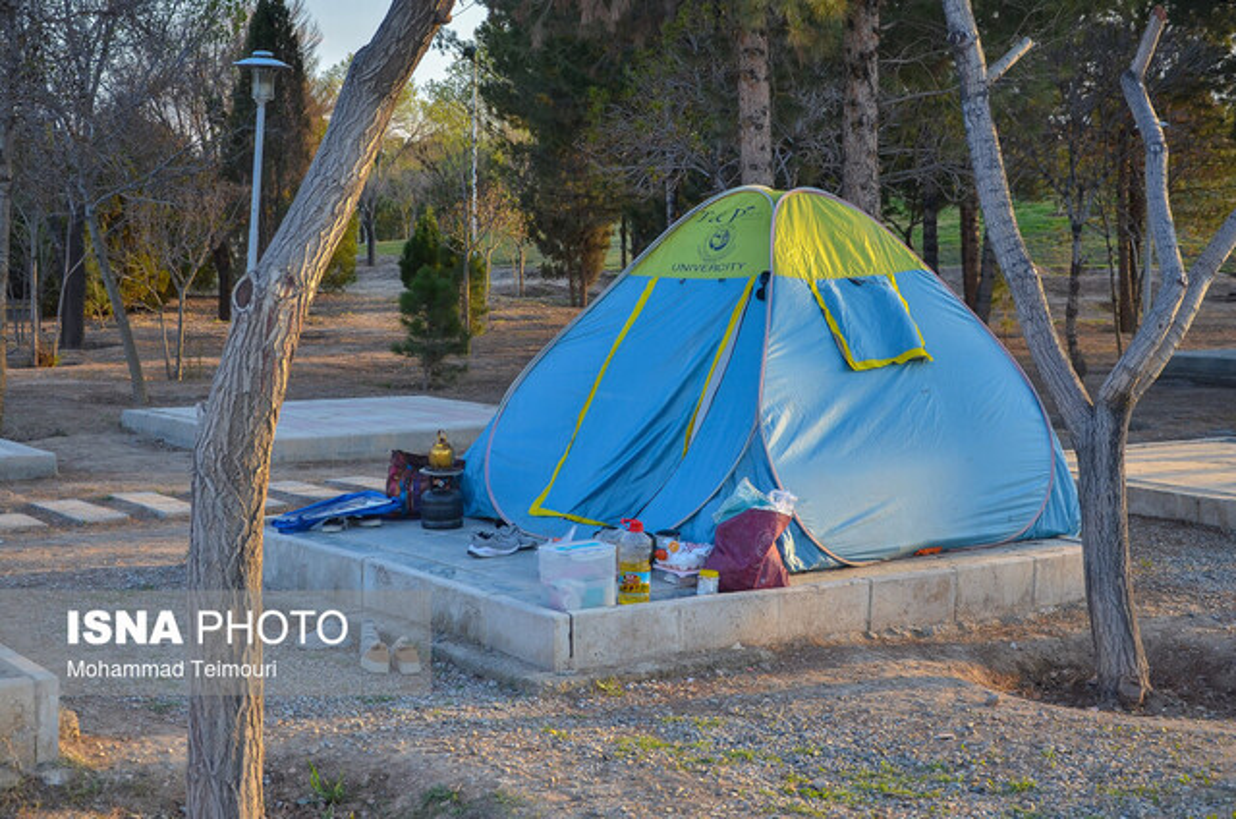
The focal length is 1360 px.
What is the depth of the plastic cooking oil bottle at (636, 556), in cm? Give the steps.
Edge pixels: (633, 518), (633, 604)
Actual span across the line of sight ≈ 37.8 cm
Apparent span = 604 − 518 = 86 px
Distance = focal length × actual span ÷ apparent span = 1360 × 37.8 ÷ 86 = 597.8 cm
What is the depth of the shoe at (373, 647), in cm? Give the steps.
Edge pixels: (372, 621), (372, 673)
Actual span across the line of sight ≈ 22.2 cm
Apparent span = 673 − 621 = 52 px
Distance = focal length × actual span ÷ apparent span = 1360 × 22.2 ÷ 52 = 580.6 cm
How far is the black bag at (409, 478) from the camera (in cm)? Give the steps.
Edge pixels: (414, 452), (402, 514)
Actual span across the line of sight ≈ 35.7 cm
Apparent span = √((414 − 402)² + (514 − 452)²) = 63 px
Distance = focal length × actual span ÷ apparent span = 1360 × 35.7 ÷ 63 = 770.7 cm
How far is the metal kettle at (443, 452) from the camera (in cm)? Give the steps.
Edge pixels: (441, 429), (441, 469)
Actual span across the line of sight ≈ 22.5 cm
Apparent span = 469 − 429 = 40 px
Distance = focal length × actual span ÷ apparent span = 1360 × 22.5 ÷ 40 = 765.0 cm
